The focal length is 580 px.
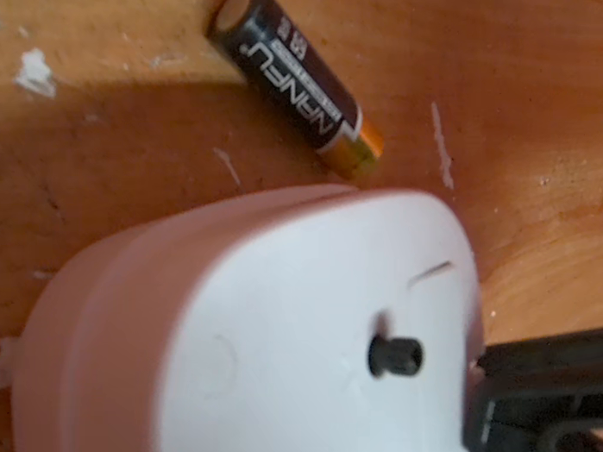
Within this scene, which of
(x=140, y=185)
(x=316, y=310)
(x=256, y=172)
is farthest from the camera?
(x=256, y=172)

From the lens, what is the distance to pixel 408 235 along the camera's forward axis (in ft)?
0.351

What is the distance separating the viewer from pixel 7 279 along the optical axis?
3.38 inches

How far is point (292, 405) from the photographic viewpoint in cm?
8.1

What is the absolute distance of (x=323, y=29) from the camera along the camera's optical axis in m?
0.155

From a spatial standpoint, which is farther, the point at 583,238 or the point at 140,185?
the point at 583,238

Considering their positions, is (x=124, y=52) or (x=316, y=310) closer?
(x=316, y=310)

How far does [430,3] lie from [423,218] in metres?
0.108

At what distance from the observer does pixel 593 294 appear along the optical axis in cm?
33.0

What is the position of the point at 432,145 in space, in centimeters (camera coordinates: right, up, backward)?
(4.0, 2.2, -19.7)

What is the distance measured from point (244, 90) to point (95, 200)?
0.149 ft

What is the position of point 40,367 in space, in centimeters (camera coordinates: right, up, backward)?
(-3.9, -2.0, -8.1)

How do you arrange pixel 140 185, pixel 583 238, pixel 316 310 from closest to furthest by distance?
pixel 316 310, pixel 140 185, pixel 583 238

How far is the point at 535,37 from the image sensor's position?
0.270m

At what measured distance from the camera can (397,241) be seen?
0.104m

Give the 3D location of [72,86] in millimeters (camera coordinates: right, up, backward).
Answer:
(-39, 22, -98)

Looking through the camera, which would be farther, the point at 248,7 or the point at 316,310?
the point at 248,7

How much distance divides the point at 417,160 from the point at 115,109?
10.9 centimetres

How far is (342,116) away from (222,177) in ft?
0.100

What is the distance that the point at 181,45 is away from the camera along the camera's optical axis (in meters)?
0.118

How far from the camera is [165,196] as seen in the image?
112mm

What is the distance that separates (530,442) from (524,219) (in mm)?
144

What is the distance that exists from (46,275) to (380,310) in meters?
0.056
